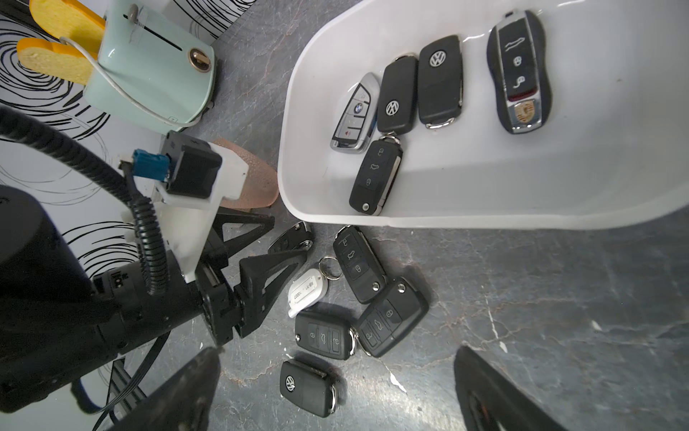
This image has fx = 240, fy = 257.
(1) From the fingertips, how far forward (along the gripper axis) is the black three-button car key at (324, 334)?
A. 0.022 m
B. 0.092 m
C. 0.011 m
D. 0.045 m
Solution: B
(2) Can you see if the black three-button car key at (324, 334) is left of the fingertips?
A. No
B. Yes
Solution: B
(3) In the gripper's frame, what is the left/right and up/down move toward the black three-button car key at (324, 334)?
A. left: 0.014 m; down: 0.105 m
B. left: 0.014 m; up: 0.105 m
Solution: A
